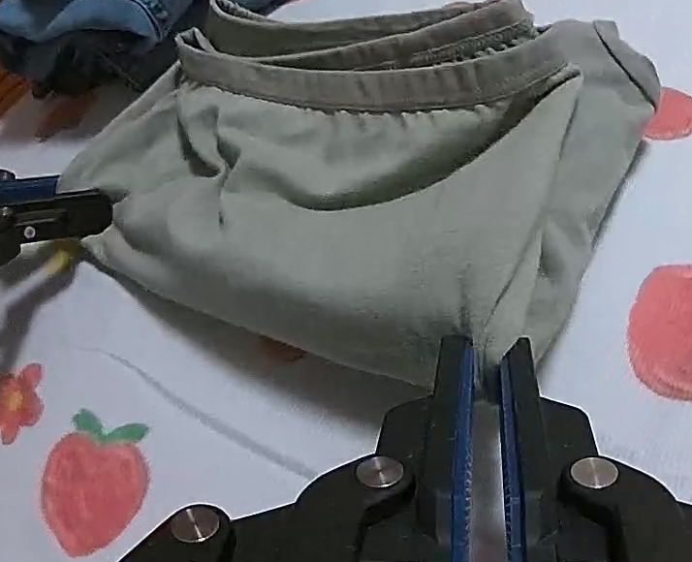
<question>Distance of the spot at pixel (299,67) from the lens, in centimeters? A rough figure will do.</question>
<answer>22 cm</answer>
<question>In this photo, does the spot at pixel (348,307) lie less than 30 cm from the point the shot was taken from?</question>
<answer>Yes</answer>
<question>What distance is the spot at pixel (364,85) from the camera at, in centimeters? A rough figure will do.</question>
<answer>20 cm</answer>
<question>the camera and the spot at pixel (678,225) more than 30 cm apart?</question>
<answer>No</answer>
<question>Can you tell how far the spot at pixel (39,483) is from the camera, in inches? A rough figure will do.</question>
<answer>7 in</answer>
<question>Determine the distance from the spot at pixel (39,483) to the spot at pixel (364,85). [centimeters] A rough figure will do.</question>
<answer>18 cm</answer>
